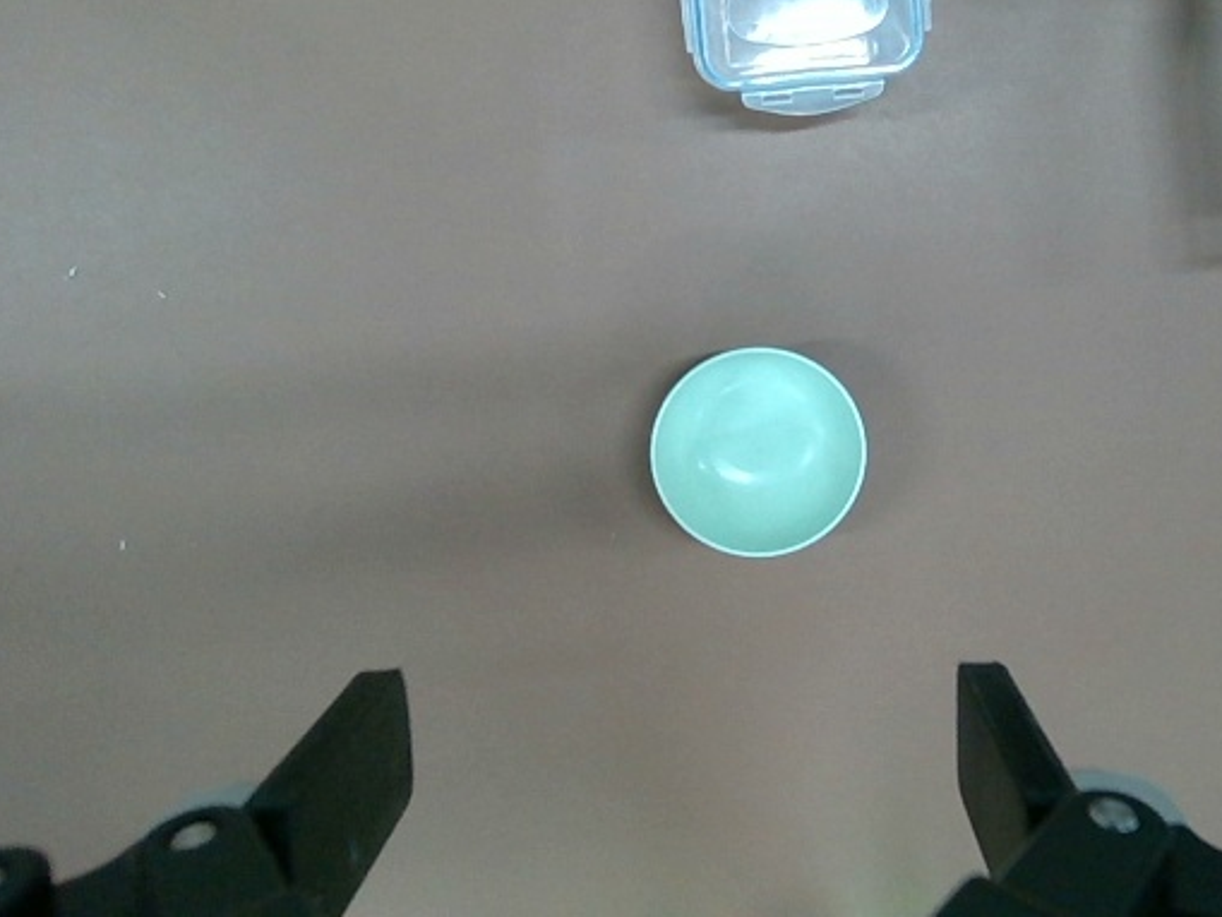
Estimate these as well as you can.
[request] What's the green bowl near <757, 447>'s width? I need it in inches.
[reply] Something like 5.4 in.
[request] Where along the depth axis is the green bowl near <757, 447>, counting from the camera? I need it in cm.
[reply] That's 61.8 cm.
